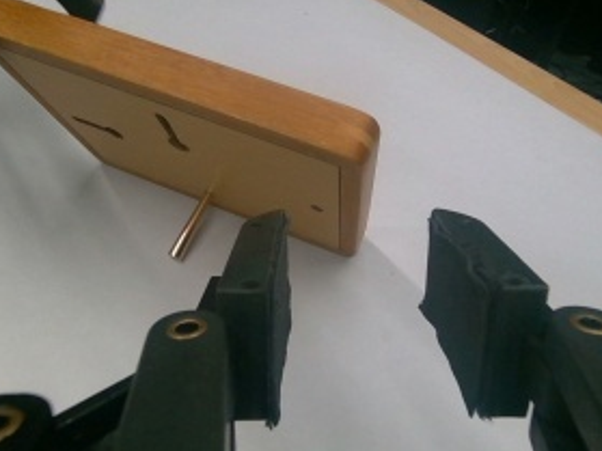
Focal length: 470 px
(1) I want to know how far the point at (423, 281) is from the camera. Measure in cm. Roughly is fine. Answer in JSON.
Solution: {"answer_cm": 26}
(2) How far back from the lens is the brass peg, in cm? Roughly is fine. Answer in JSON.
Solution: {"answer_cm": 26}
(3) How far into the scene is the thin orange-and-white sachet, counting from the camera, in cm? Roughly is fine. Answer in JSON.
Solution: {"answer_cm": null}
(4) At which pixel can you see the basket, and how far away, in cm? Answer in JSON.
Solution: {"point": null, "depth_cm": null}
